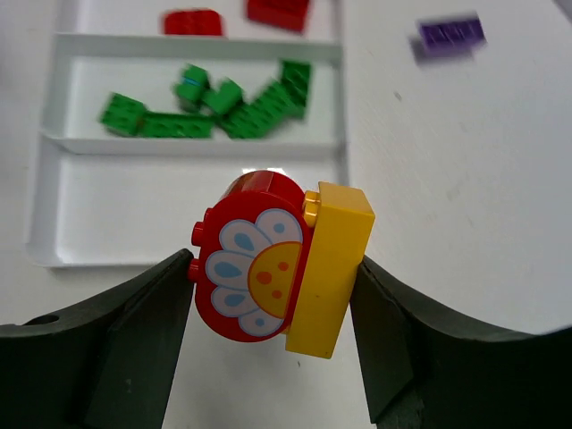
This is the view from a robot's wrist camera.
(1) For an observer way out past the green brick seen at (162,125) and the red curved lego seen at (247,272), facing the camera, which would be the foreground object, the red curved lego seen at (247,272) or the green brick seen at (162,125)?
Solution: the green brick
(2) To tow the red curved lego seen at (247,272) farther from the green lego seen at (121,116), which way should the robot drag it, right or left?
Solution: right
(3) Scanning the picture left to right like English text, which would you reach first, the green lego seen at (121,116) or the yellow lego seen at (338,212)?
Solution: the green lego
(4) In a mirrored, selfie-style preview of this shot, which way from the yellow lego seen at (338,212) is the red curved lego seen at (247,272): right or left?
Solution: right
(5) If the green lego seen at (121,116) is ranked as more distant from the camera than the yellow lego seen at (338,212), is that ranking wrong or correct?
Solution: correct
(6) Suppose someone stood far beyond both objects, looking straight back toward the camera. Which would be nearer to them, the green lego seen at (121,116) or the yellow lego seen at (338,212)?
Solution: the green lego
